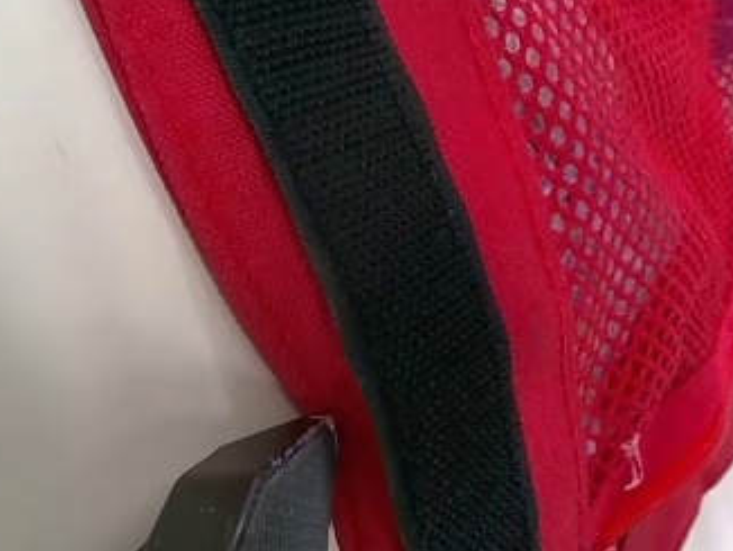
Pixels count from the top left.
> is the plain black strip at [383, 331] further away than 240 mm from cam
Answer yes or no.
no
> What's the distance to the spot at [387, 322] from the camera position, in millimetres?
I'd estimate 106 mm.
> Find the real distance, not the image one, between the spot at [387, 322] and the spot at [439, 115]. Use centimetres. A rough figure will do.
I'd say 3 cm.
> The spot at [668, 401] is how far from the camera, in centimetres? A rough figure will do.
Estimated at 15 cm.
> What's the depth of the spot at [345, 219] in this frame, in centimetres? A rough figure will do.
The camera is 10 cm from the spot at [345, 219].
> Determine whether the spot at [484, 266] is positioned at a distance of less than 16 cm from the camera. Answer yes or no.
yes
